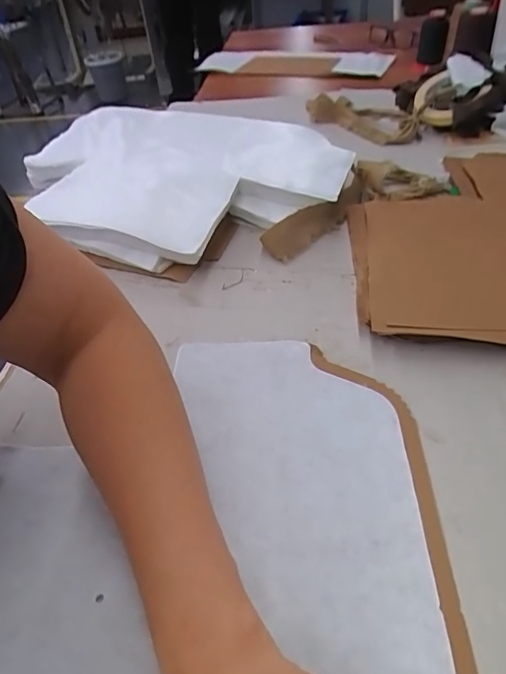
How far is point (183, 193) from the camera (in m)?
0.60
